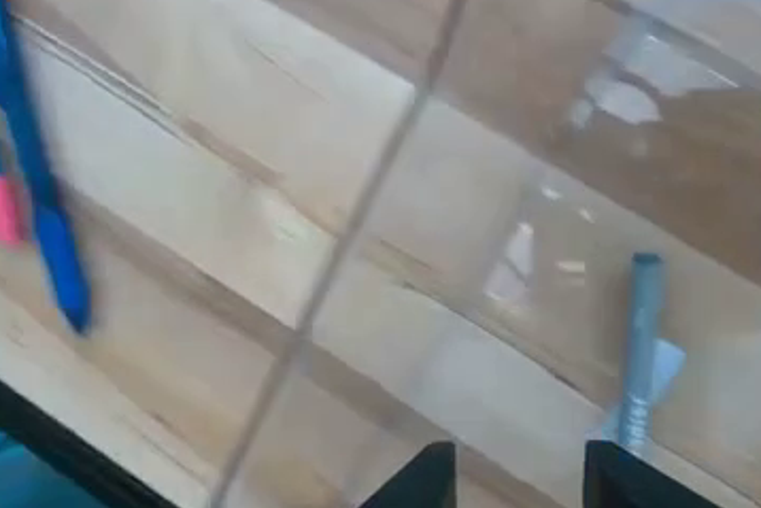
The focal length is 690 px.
fingertip-to-grey pen at 649,266 displacement: right by 1.6 inches, up by 0.5 inches and forward by 3.6 inches
